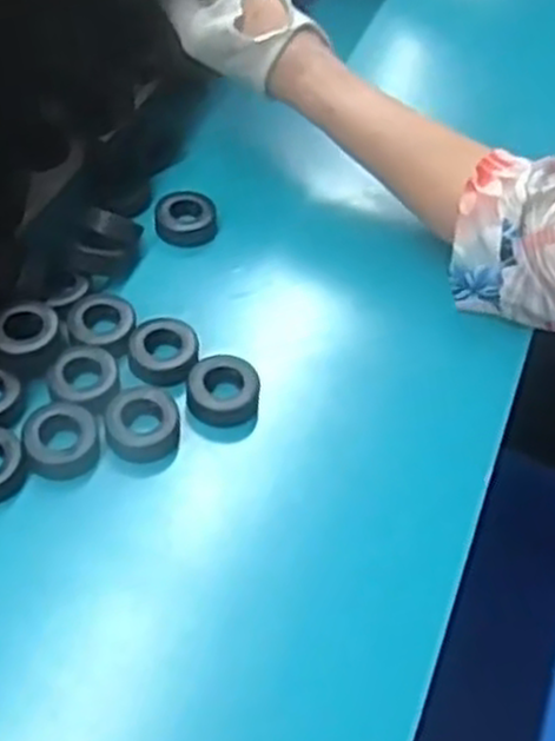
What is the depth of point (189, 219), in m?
0.563
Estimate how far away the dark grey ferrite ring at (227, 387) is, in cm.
47.3
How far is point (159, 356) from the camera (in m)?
0.486
